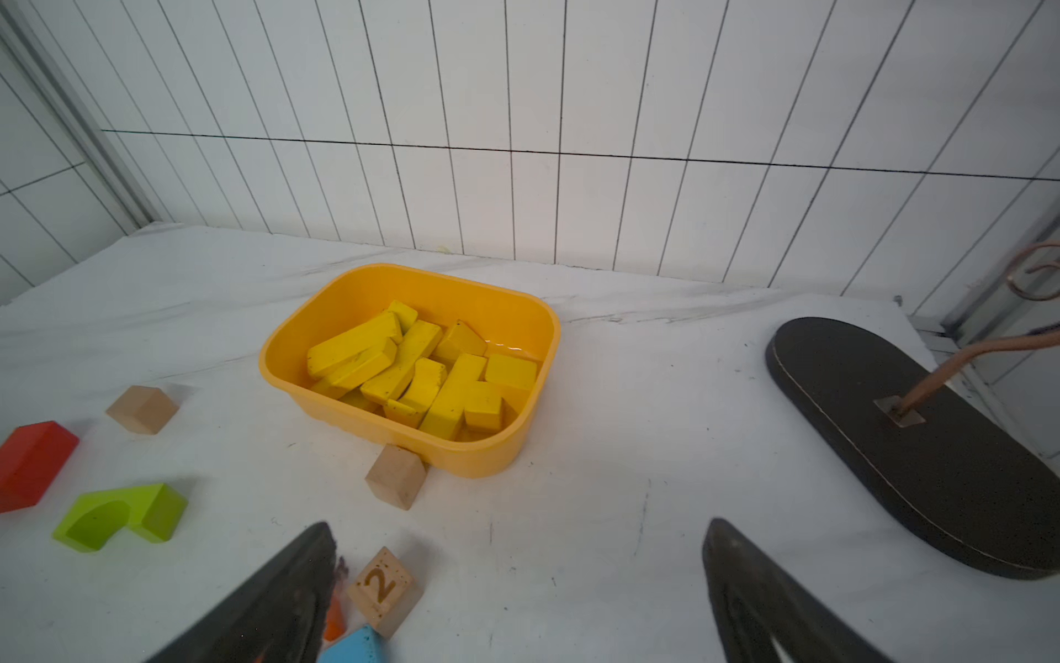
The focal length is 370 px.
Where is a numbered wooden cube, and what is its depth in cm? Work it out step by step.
Location: (384, 592)
Edge pixels: (362, 570), (407, 615)
Size in pixels = √((407 − 362)² + (615 − 570)²) = 64 px
True size ≈ 3.8 cm
Distance = focal length × true size / size in pixels = 370 × 3.8 / 64 = 22.0 cm
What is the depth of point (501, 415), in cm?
31.6
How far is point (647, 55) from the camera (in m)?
0.352
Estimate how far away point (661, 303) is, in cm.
44.3
